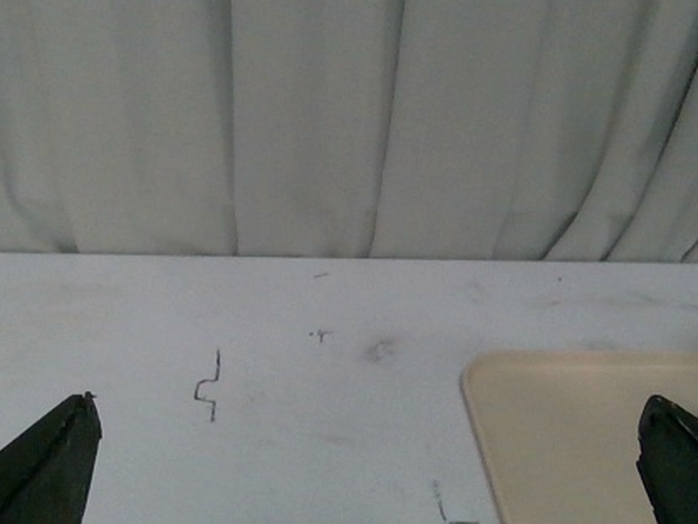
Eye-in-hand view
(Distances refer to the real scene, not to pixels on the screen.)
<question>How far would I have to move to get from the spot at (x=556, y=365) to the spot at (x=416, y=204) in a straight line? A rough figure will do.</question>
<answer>My estimate is 17 centimetres.</answer>
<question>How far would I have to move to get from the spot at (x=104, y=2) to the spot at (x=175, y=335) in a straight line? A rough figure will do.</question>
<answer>My estimate is 24 centimetres.</answer>
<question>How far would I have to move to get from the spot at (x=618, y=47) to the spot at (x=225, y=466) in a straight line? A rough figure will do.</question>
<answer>My estimate is 40 centimetres.</answer>
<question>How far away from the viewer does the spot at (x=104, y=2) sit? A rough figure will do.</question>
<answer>Maybe 44 centimetres.</answer>
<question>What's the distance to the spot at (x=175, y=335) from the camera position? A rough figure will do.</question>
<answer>50 centimetres or so.</answer>
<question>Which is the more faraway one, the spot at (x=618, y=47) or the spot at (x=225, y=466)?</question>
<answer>The spot at (x=618, y=47) lies farther out.</answer>
